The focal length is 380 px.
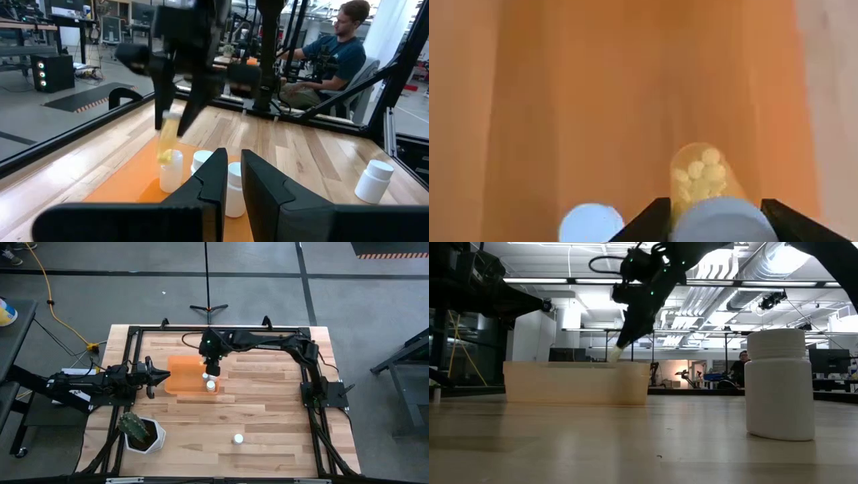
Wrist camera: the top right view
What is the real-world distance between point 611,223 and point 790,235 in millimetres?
97

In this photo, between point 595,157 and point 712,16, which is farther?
point 712,16

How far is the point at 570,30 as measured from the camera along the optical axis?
0.262 m

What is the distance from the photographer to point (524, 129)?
0.800ft

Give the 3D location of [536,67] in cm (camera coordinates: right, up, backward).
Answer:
(-6.8, 3.4, -25.6)

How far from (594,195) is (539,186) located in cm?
3.4

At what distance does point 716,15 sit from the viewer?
0.256 meters

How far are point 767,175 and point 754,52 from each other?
81mm

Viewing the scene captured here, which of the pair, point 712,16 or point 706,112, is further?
point 712,16

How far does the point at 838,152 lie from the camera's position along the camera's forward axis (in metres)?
0.220

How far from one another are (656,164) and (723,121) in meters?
0.049

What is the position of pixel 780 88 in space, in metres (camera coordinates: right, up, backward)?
(0.087, 0.021, -0.236)

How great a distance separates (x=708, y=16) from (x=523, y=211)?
0.170m

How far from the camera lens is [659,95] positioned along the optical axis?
24.2 cm

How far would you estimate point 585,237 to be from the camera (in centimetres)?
15.9

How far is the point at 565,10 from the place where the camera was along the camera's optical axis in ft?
0.877

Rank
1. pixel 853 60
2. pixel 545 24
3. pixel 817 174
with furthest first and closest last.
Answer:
pixel 545 24 → pixel 853 60 → pixel 817 174

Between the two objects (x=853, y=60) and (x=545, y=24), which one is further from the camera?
(x=545, y=24)

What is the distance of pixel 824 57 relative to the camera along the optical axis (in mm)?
240

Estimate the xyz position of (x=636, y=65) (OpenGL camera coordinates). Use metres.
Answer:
(-0.003, 0.035, -0.250)

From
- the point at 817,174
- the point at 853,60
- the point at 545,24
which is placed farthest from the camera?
the point at 545,24

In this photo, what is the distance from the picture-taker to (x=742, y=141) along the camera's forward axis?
22.8 centimetres

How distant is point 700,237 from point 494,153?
19.1 cm
